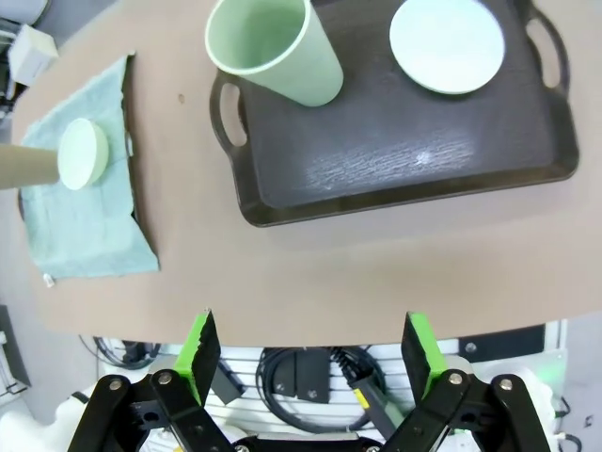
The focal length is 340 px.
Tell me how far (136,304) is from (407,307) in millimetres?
420

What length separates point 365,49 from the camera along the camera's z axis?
1.144ft

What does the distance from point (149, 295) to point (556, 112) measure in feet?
2.00

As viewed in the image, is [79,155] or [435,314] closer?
[435,314]

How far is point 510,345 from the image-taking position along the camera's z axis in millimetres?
457

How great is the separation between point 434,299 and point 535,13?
0.35 meters

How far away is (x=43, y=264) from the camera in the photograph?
1.871 feet

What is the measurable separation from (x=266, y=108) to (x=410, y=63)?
0.18 m

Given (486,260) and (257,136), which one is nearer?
(486,260)

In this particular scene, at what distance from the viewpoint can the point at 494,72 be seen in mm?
261

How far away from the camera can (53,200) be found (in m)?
0.55

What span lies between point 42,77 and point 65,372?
2.46 m

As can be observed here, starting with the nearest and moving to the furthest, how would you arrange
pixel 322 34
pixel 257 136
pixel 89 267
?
pixel 322 34
pixel 257 136
pixel 89 267

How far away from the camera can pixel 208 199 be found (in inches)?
17.30

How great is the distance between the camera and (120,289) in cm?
51.9

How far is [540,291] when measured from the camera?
322mm

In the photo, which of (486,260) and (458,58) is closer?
(458,58)

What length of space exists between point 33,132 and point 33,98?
10.8 centimetres

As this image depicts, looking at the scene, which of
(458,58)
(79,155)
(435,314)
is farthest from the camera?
(79,155)

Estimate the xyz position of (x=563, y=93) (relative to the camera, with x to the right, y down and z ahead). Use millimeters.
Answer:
(275, -148, 267)

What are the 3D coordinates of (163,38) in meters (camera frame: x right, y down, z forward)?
(-0.220, -0.301, 0.437)

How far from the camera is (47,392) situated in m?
2.27

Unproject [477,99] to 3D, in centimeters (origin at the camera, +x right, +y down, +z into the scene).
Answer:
(18.6, -14.5, 31.9)
